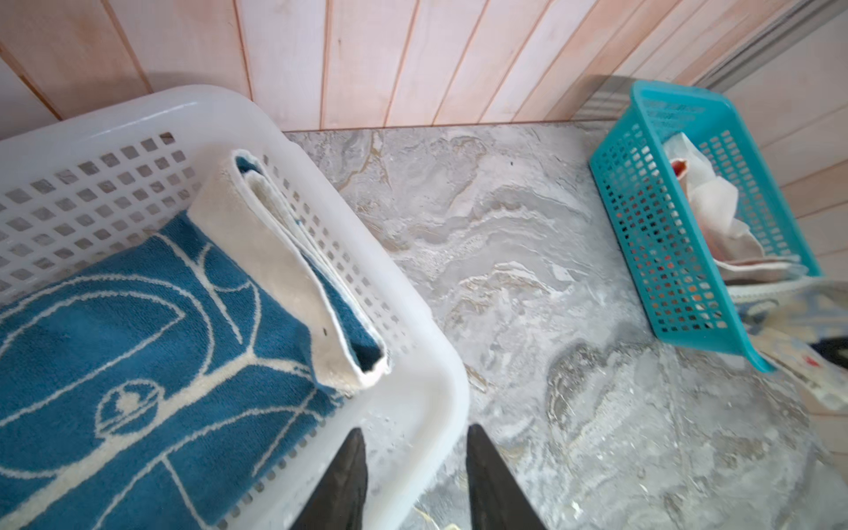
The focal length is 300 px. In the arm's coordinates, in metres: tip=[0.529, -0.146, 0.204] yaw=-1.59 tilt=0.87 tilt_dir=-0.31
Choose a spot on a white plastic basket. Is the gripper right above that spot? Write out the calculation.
White plastic basket: pixel (104, 173)
Spot straight below the gripper: (345, 412)
Offset right in the image ≈ -0.156 m
Offset up in the image ≈ 0.127 m
Image right, in the arm's axes = (cos(yaw), sin(yaw)) = (cos(-1.59), sin(-1.59)) = (-0.019, -1.000)
Image up, in the arm's axes = (-sin(yaw), cos(yaw)) = (1.000, -0.019)
Move = offset right * image right + offset up * image up = -0.156 * (-0.019, -1.000) + 0.127 * (1.000, -0.019) = (0.130, 0.154) m
New position = tip + move = (0.529, -0.146) + (0.130, 0.154) = (0.659, 0.008) m
Distance to move = sqrt(0.130^2 + 0.154^2) = 0.202 m
Lined up (within 0.02 m)? 0.202 >= 0.02, so no
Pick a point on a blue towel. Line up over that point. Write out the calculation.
Blue towel: pixel (160, 394)
Spot straight below the gripper: (345, 412)
Offset right in the image ≈ -0.124 m
Offset up in the image ≈ 0.015 m
Image right, in the arm's axes = (cos(yaw), sin(yaw)) = (cos(-1.59), sin(-1.59)) = (-0.019, -1.000)
Image up, in the arm's axes = (-sin(yaw), cos(yaw)) = (1.000, -0.019)
Move = offset right * image right + offset up * image up = -0.124 * (-0.019, -1.000) + 0.015 * (1.000, -0.019) = (0.017, 0.124) m
New position = tip + move = (0.529, -0.146) + (0.017, 0.124) = (0.546, -0.022) m
Distance to move = sqrt(0.017^2 + 0.124^2) = 0.125 m
Lined up before moving (within 0.02 m)? 0.125 >= 0.02, so no
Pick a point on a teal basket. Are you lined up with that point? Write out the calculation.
Teal basket: pixel (693, 317)
Spot straight below the gripper: (345, 412)
Offset right in the image ≈ 0.402 m
Offset up in the image ≈ 0.089 m
Image right, in the arm's axes = (cos(yaw), sin(yaw)) = (cos(-1.59), sin(-1.59)) = (-0.019, -1.000)
Image up, in the arm's axes = (-sin(yaw), cos(yaw)) = (1.000, -0.019)
Move = offset right * image right + offset up * image up = 0.402 * (-0.019, -1.000) + 0.089 * (1.000, -0.019) = (0.081, -0.404) m
New position = tip + move = (0.529, -0.146) + (0.081, -0.404) = (0.610, -0.550) m
Distance to move = sqrt(0.081^2 + (-0.404)^2) = 0.412 m
Lined up (within 0.02 m)? 0.412 >= 0.02, so no
